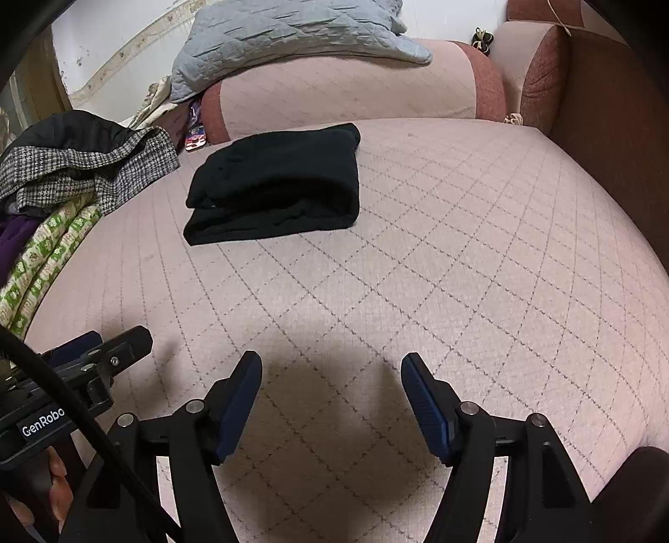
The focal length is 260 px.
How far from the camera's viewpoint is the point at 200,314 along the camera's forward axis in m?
0.194

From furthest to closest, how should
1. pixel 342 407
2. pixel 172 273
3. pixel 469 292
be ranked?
pixel 172 273, pixel 469 292, pixel 342 407

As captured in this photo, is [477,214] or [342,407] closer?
[342,407]

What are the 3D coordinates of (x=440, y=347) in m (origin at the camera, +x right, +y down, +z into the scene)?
(0.068, 0.037, 0.145)

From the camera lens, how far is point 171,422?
6.2 cm

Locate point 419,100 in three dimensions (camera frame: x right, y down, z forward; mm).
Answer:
(202, -422, 442)

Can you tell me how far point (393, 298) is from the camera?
6.98 inches

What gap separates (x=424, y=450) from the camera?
109 millimetres

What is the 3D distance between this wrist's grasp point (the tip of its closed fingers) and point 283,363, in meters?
0.043

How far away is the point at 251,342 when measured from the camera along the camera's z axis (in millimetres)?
171

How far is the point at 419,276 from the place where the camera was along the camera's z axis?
0.186 meters

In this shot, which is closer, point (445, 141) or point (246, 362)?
point (246, 362)

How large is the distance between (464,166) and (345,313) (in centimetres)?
26.3

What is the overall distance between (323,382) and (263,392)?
0.038m

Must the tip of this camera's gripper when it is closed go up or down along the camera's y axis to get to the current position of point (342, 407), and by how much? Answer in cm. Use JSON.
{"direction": "down", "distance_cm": 3.1}

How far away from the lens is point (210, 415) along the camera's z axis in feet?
0.229

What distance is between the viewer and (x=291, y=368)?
15.4 cm

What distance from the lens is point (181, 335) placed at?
0.182m

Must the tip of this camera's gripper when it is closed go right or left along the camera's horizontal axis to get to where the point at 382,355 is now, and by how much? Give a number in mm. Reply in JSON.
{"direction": "right", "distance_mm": 31}

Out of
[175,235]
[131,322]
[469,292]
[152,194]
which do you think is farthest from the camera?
[152,194]

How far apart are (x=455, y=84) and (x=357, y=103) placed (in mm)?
239

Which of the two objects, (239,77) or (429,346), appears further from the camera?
(239,77)

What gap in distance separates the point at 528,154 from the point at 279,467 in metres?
0.518

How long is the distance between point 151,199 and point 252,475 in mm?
502

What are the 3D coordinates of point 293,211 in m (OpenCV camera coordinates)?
(-0.034, -0.070, 0.232)

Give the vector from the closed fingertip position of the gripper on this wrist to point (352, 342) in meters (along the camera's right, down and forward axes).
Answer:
(0.013, -0.002, 0.030)

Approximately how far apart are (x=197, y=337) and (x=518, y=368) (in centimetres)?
22.7
